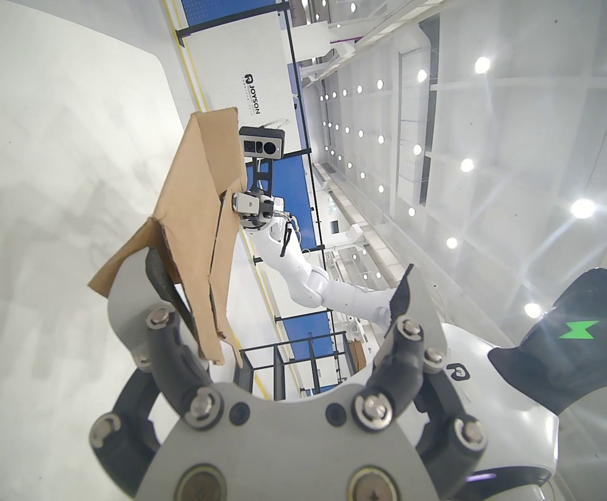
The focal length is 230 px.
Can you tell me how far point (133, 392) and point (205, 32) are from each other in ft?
10.870

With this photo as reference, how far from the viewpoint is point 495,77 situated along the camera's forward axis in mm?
2591

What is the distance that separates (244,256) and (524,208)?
3811 millimetres

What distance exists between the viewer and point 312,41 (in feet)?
11.804

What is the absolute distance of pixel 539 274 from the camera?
2759 mm

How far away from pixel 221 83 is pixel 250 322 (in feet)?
9.153

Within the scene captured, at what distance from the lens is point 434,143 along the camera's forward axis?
384.6 centimetres

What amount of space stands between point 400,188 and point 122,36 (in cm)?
518.1

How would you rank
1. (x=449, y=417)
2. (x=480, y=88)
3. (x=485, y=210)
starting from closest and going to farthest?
(x=449, y=417) → (x=480, y=88) → (x=485, y=210)

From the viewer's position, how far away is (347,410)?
5.8cm

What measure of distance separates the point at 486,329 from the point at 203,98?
17.761 ft

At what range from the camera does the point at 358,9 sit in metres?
3.916

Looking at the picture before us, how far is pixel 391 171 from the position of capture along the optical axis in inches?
198.71

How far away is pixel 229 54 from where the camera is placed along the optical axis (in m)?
2.331

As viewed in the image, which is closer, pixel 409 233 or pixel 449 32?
pixel 449 32

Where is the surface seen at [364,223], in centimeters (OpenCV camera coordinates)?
(208.7, -88.4, 636.3)

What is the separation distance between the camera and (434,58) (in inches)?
133.78

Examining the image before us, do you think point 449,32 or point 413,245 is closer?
point 449,32

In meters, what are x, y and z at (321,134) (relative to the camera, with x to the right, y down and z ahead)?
(0.932, -3.521, 6.606)

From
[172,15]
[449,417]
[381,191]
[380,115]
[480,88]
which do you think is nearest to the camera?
[449,417]

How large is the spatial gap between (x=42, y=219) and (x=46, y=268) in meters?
0.047

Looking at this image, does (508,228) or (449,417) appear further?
(508,228)

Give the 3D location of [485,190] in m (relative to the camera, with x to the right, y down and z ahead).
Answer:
(2.894, -0.957, 3.210)
